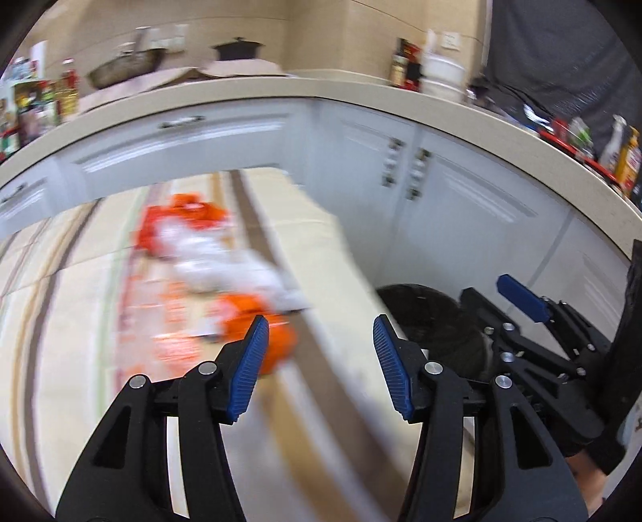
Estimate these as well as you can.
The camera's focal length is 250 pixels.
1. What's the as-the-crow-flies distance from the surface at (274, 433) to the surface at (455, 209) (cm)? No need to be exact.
48 centimetres.
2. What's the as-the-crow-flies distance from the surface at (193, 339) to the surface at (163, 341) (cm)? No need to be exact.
3 centimetres.
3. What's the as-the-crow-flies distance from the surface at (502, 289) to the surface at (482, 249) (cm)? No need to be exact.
29 centimetres.
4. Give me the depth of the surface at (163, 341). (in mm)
156 millimetres.
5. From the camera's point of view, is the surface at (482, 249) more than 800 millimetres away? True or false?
False.
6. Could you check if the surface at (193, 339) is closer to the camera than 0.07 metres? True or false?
False.
